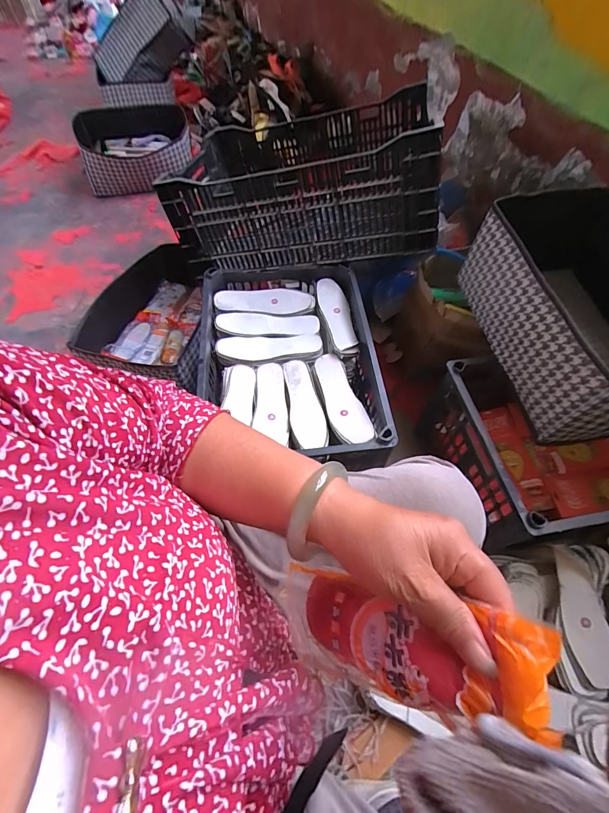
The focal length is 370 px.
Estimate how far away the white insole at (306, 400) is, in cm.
74.6
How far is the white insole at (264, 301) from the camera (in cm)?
86.0
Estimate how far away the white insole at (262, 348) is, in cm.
81.0
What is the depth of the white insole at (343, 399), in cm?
73.9
